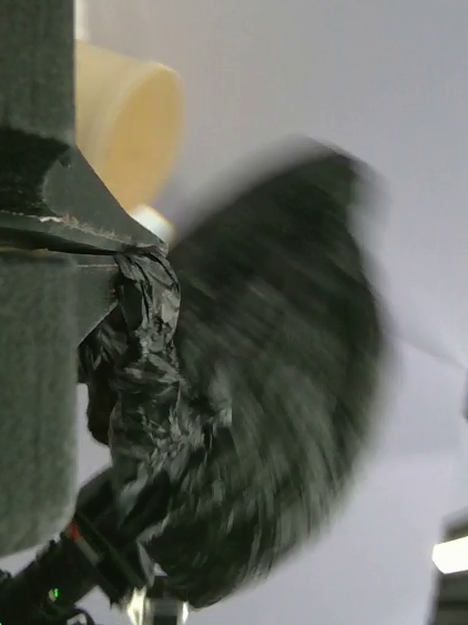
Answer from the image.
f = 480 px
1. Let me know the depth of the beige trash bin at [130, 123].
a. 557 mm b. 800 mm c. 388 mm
b
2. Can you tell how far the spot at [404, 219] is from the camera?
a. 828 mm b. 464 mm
a
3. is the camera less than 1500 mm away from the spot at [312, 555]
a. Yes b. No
a
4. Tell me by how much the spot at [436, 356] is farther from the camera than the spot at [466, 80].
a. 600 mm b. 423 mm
b
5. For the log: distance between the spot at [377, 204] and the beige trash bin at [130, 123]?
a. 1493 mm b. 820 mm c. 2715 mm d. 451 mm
d
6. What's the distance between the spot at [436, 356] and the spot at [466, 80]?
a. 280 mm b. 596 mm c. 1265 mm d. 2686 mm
b
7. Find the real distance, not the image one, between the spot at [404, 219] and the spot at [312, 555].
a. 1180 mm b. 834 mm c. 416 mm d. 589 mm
d
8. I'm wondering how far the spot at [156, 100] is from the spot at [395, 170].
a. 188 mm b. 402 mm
b
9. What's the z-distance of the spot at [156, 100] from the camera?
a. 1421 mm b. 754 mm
b
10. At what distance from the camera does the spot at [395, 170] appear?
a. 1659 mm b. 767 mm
b
